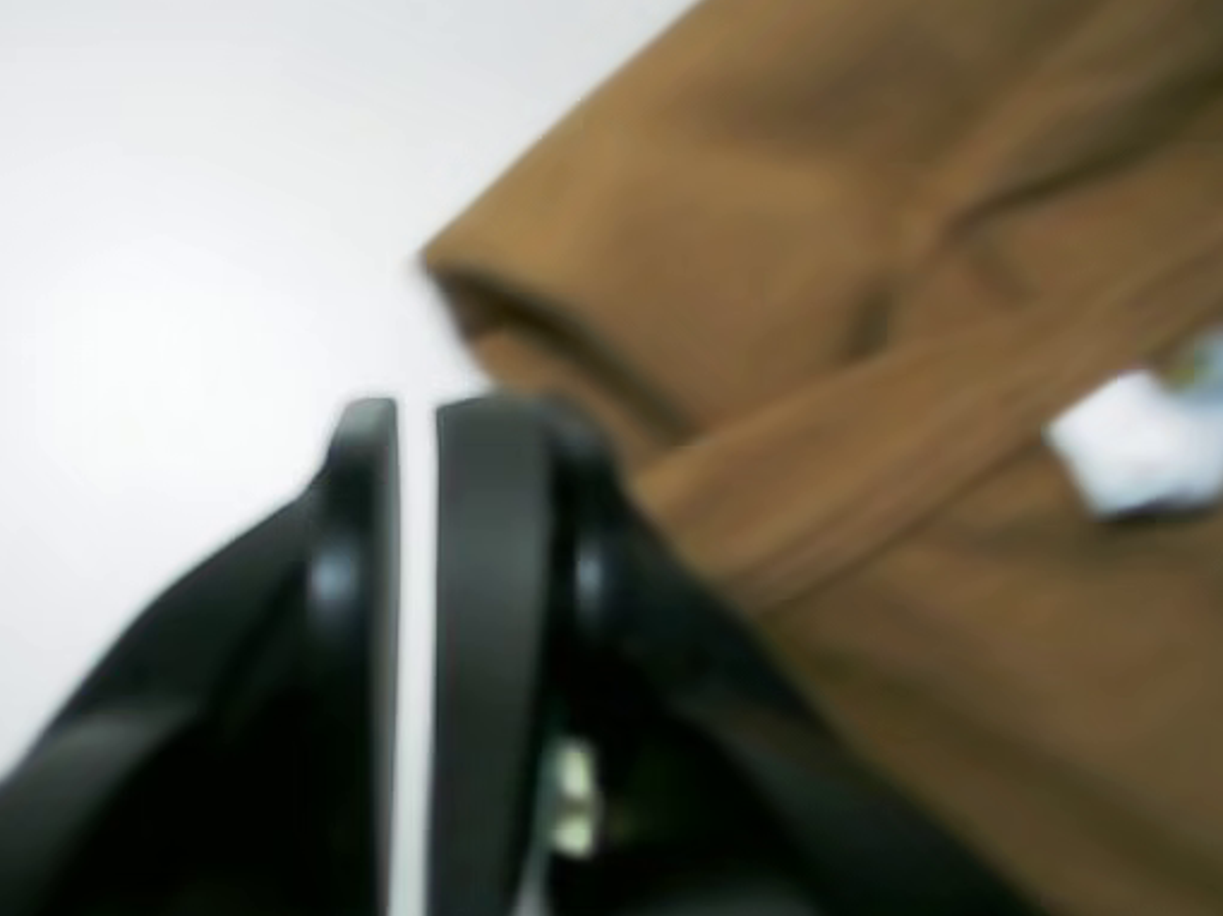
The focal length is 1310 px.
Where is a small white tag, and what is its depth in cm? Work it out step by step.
Position in the image: (1157, 437)
Endpoints: (1149, 369), (1215, 505)
Size in the image = √((1215 − 1149)² + (505 − 369)²) = 151 px
True size ≈ 1.8 cm
Distance = focal length × true size / size in the image = 1310 × 1.8 / 151 = 15.6 cm
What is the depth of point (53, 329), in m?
0.181
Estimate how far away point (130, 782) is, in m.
0.074
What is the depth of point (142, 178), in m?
0.181
